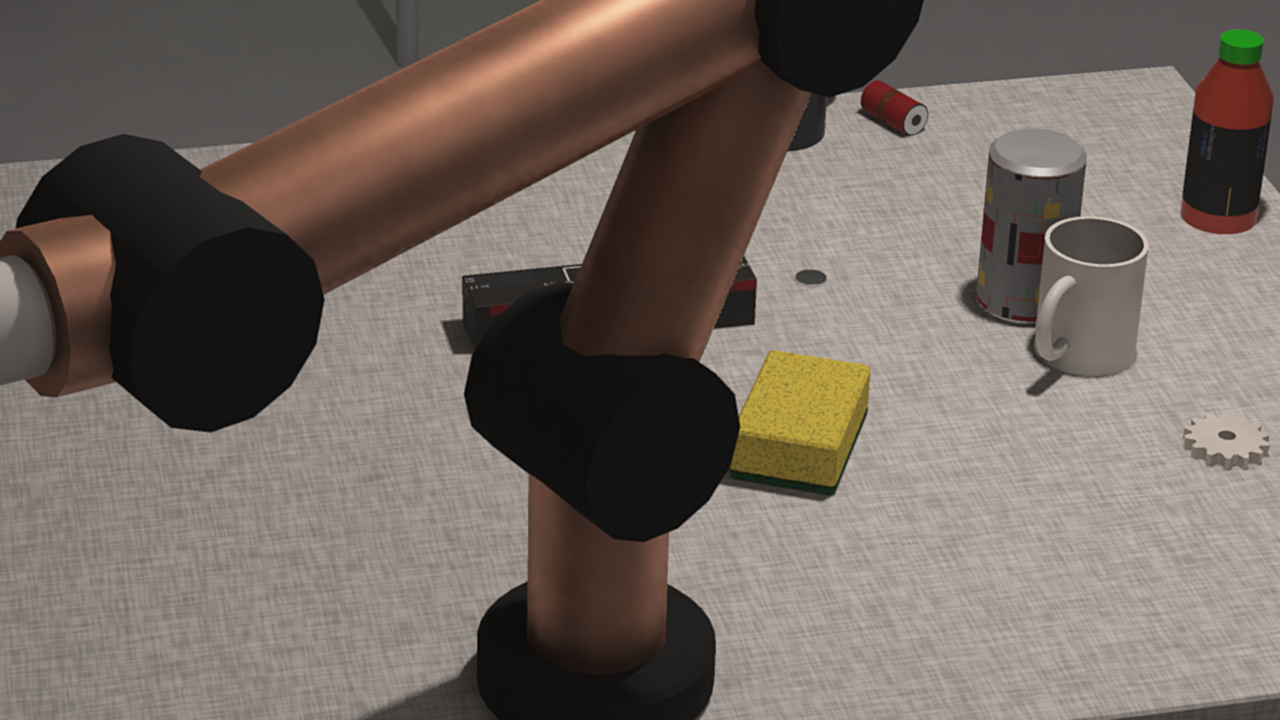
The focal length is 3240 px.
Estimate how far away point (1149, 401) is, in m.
2.14
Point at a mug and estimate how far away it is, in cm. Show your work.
Pixel: (1090, 295)
Edges: (1082, 374), (1099, 217)
Span in pixels = √((1099 − 1082)² + (374 − 217)²) = 158 px
Physical span ≈ 10.8 cm
Distance from the camera = focal length × physical span ÷ span in pixels = 3240 × 10.8 ÷ 158 = 221.5 cm
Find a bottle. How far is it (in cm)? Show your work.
Pixel: (1228, 139)
Edges: (1216, 233), (1243, 30)
Span in pixels = √((1243 − 1216)² + (233 − 30)²) = 205 px
Physical span ≈ 15.0 cm
Distance from the camera = focal length × physical span ÷ span in pixels = 3240 × 15.0 ÷ 205 = 237.1 cm
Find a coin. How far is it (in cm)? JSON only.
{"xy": [811, 278], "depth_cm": 226.9}
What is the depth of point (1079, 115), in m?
2.50
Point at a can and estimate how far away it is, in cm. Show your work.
Pixel: (1024, 215)
Edges: (1020, 324), (1040, 129)
Span in pixels = √((1040 − 1020)² + (324 − 129)²) = 196 px
Physical span ≈ 13.4 cm
Distance from the camera = focal length × physical span ÷ span in pixels = 3240 × 13.4 ÷ 196 = 221.5 cm
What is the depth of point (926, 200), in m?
2.38
